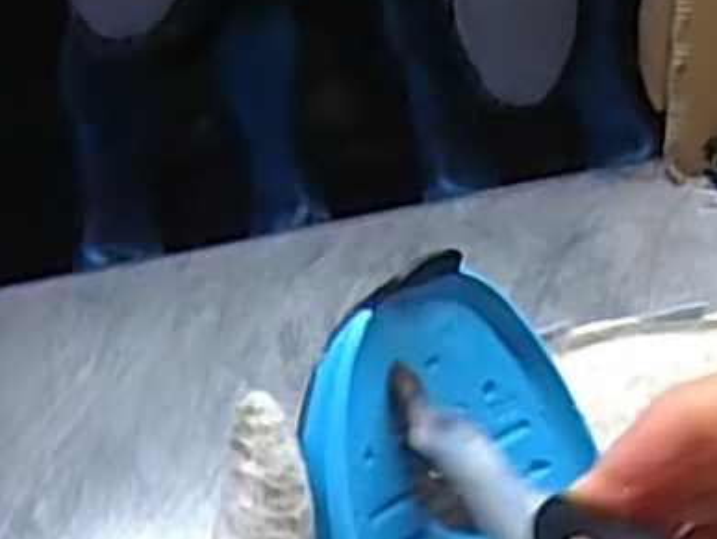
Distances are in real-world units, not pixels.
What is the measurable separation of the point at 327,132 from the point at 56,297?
0.261 metres

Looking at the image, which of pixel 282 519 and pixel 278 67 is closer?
pixel 282 519

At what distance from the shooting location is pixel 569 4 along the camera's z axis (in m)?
0.746

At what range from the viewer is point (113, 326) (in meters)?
0.631

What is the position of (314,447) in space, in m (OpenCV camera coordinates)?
(-0.010, 0.042, 0.307)

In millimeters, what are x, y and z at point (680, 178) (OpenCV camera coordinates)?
(165, -47, 645)

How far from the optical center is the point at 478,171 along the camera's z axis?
28.18 inches

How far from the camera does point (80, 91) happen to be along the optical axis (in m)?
0.759

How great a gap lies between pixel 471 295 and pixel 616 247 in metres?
0.311

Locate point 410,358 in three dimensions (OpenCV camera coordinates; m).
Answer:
(0.013, 0.022, 0.323)

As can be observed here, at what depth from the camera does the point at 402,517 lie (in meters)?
0.323

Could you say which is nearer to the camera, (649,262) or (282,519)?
(282,519)

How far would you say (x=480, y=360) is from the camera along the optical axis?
0.339 metres

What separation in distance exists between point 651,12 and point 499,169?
151 millimetres

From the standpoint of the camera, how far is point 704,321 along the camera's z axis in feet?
1.850

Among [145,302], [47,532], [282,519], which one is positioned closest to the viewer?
[282,519]

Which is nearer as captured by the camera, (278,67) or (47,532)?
(47,532)

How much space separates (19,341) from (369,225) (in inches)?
6.99

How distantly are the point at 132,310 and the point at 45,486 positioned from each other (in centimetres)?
9.5

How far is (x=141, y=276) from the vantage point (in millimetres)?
648

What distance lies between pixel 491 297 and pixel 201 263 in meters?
0.335

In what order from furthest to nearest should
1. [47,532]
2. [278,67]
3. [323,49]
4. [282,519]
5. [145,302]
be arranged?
[323,49] > [278,67] > [145,302] > [47,532] > [282,519]

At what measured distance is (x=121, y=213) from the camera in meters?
0.725
